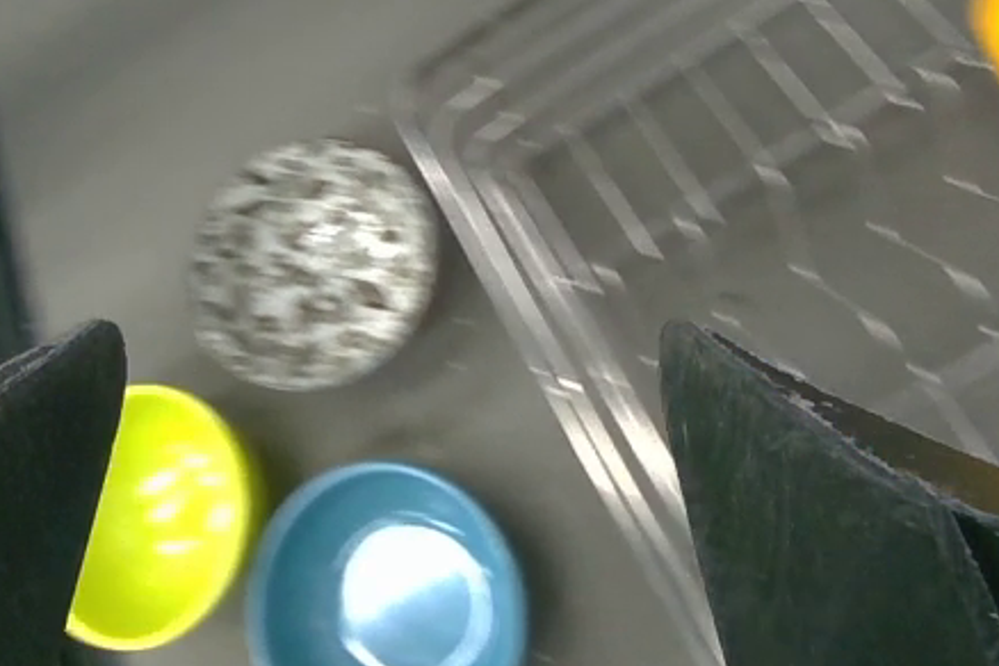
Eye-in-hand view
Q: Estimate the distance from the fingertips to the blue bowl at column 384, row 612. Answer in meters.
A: 0.289 meters.
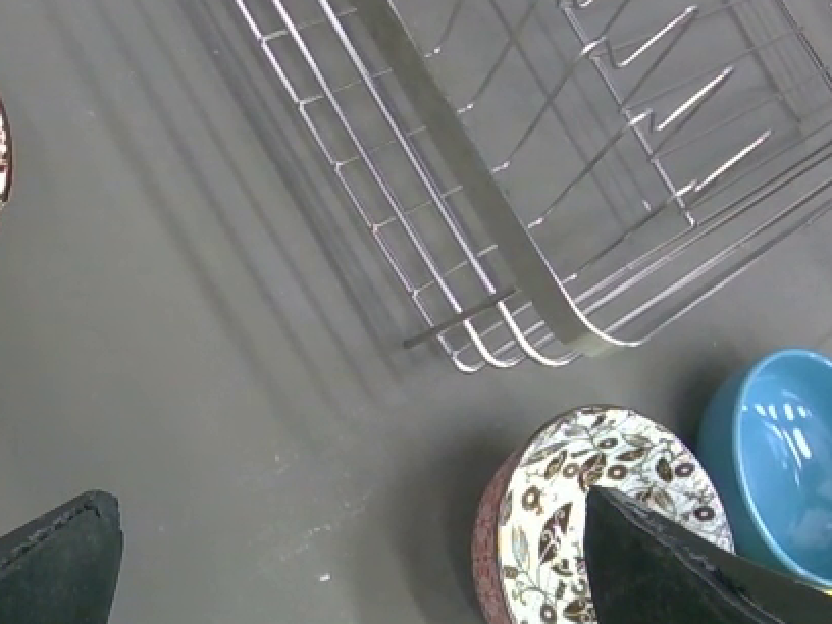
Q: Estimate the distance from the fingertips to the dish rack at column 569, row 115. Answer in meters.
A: 0.345 meters.
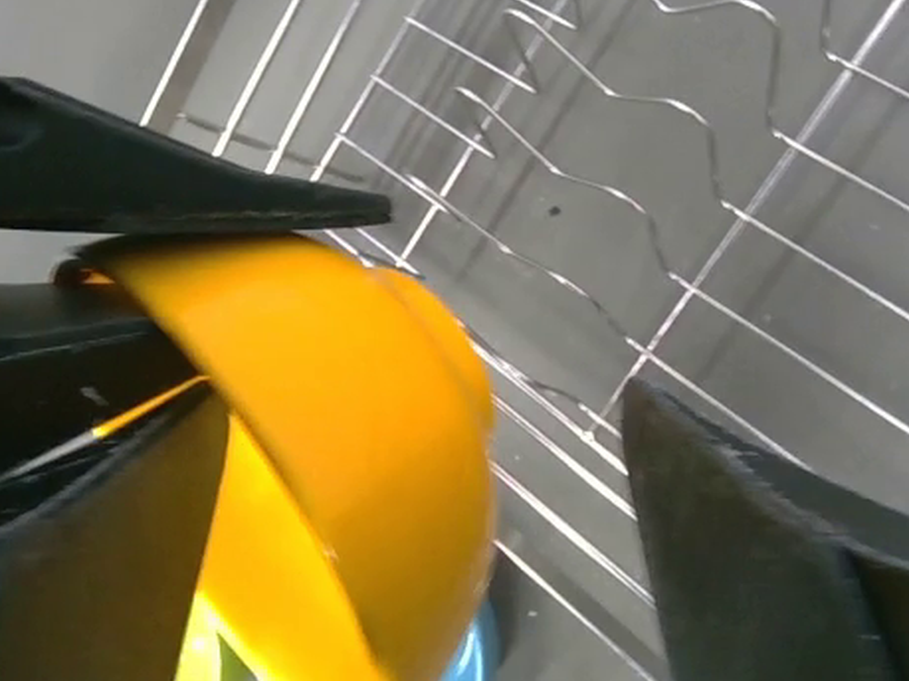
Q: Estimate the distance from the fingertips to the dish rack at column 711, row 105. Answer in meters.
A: 0.213 meters.
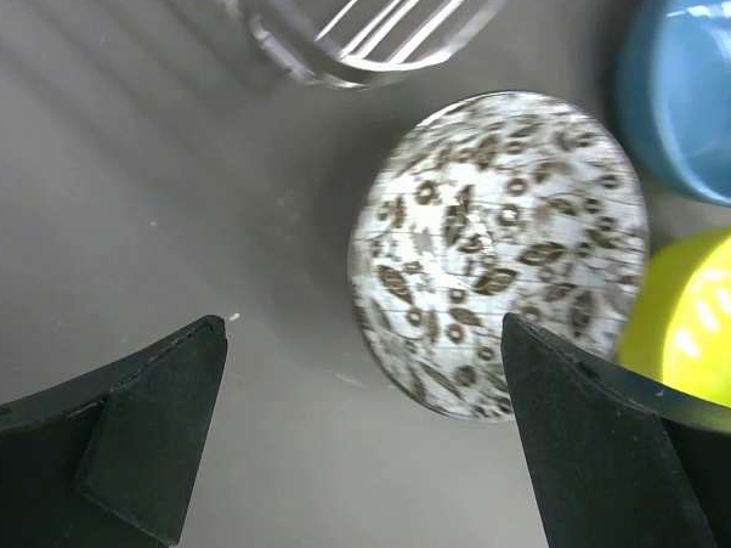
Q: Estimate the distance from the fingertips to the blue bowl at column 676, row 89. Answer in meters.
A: 0.208 meters.
